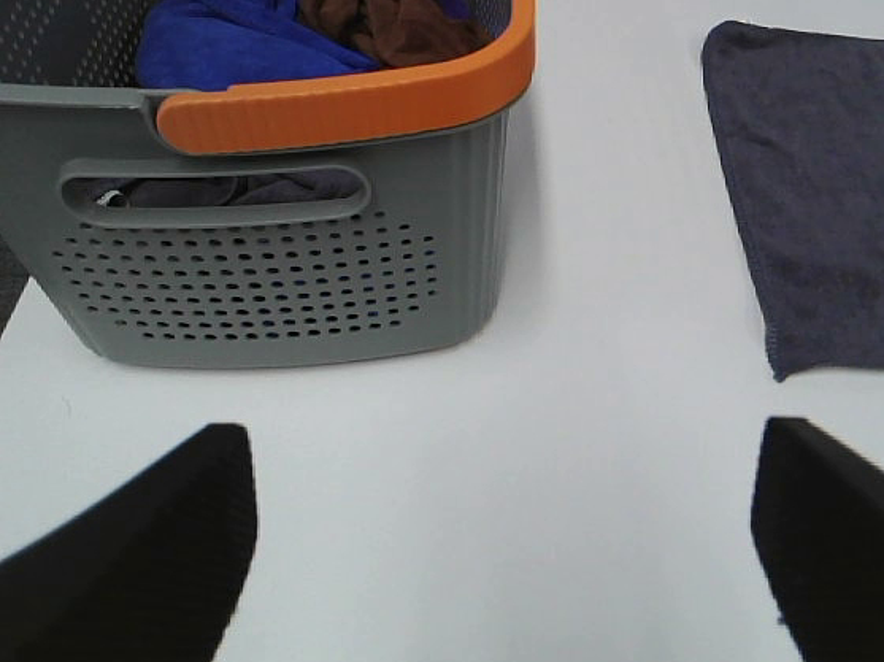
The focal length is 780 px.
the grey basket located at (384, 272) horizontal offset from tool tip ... Left 5.3 cm
